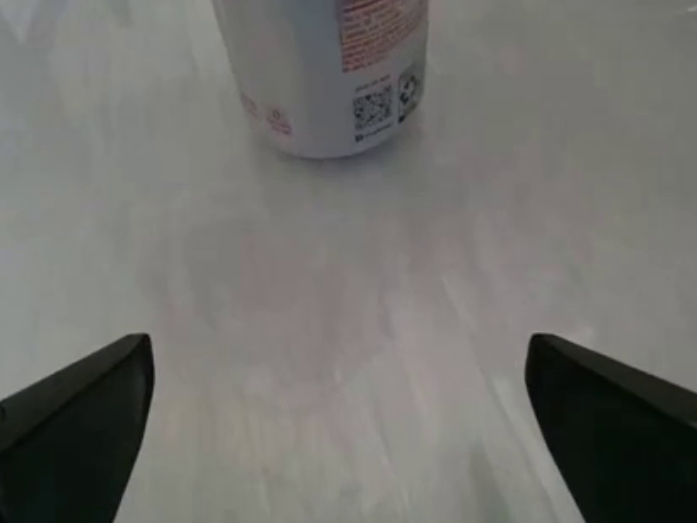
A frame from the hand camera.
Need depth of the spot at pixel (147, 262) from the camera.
~17.8 cm

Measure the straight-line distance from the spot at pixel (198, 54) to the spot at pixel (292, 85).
~9.5 cm

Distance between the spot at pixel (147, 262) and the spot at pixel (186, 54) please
~10.9 cm

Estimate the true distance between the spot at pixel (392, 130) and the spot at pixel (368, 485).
~11.4 cm

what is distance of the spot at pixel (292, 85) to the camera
~16.5 cm

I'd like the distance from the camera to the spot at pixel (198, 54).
~23.7 cm

